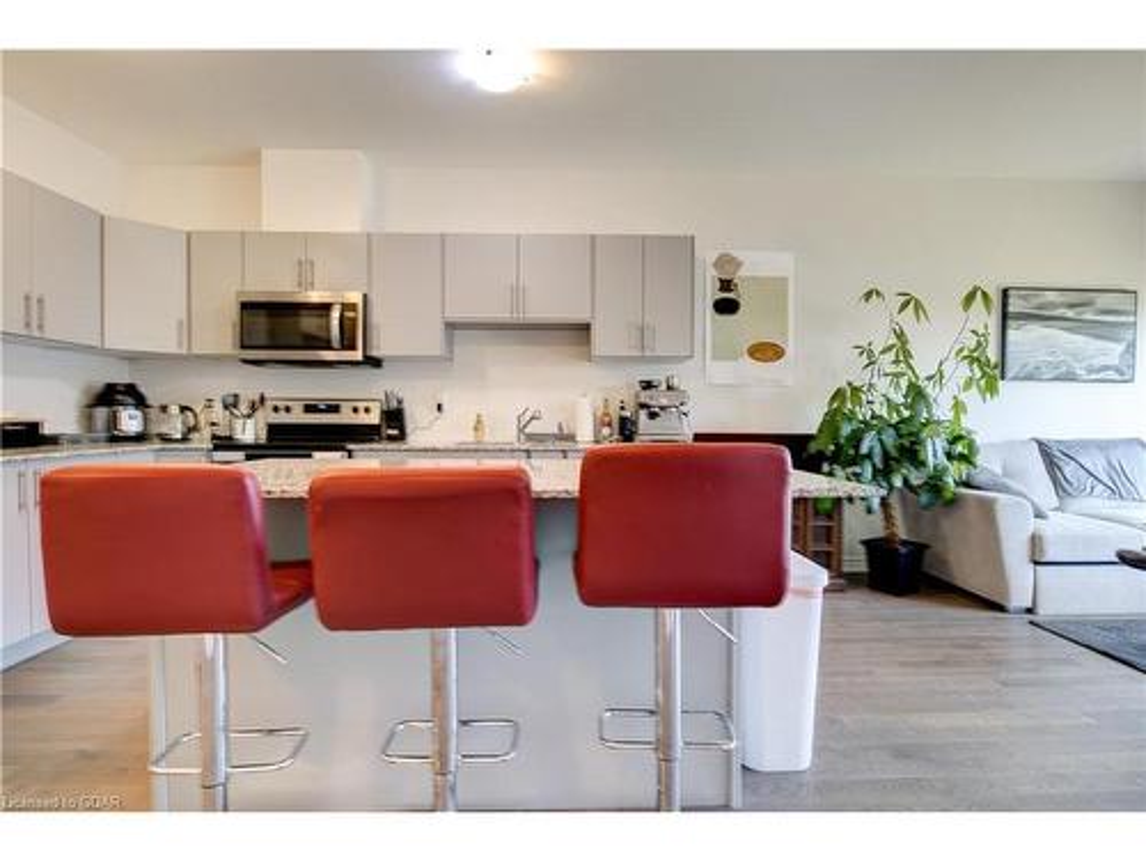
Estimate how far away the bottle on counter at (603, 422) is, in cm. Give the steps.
Edges: (605, 396), (605, 442)
Physical size ≈ 30.1 cm
Size in pixels = 442 - 396 = 46 px
Focal length ≈ 610 px
Distance from the camera = focal length × physical size / size in pixels = 610 × 30.1 / 46 = 399.2 cm
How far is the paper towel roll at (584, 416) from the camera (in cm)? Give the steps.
Edges: (584, 395), (584, 443)
Physical size ≈ 30.8 cm
Size in pixels = 443 - 395 = 48 px
Distance from the camera = focal length × physical size / size in pixels = 610 × 30.8 / 48 = 391.4 cm
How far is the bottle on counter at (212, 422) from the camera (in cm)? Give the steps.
Edges: (209, 397), (212, 441)
Physical size ≈ 28.4 cm
Size in pixels = √((212 - 209)² + (441 - 397)²) = 44 px
Distance from the camera = focal length × physical size / size in pixels = 610 × 28.4 / 44 = 393.7 cm
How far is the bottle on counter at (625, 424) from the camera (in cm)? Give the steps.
Edges: (624, 401), (624, 442)
Physical size ≈ 27.0 cm
Size in pixels = 442 - 401 = 41 px
Distance from the camera = focal length × physical size / size in pixels = 610 × 27.0 / 41 = 401.7 cm
